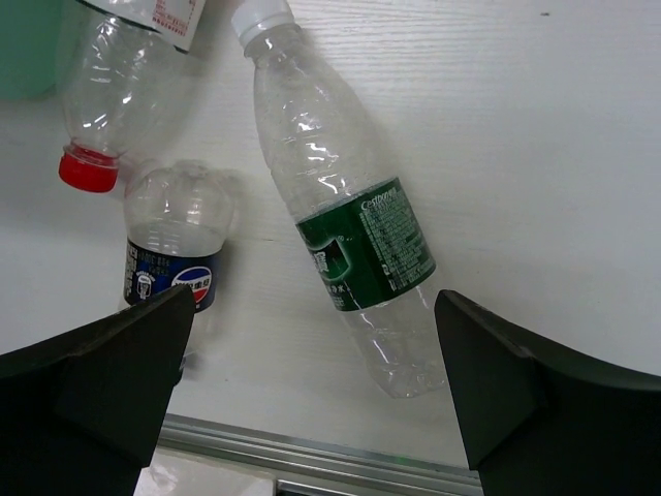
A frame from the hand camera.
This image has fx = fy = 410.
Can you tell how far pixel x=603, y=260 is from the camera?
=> About 24.1 cm.
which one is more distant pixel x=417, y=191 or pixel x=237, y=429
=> Pixel x=237, y=429.
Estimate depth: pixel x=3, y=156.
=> About 30.2 cm.
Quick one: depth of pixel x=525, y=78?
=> About 22.6 cm.
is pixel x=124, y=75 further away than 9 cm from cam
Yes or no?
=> Yes.
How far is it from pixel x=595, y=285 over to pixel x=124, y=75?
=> About 30.6 cm.
